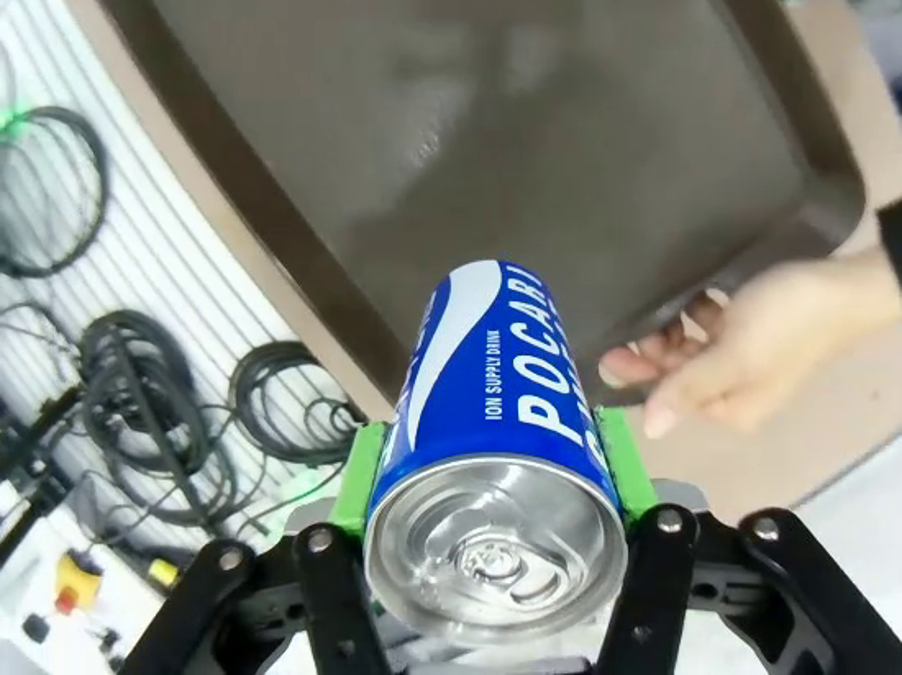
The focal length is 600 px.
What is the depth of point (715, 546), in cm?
10.0
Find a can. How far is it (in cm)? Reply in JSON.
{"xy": [497, 543], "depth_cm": 10.4}
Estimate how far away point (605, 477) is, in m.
0.107
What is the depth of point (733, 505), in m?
0.630
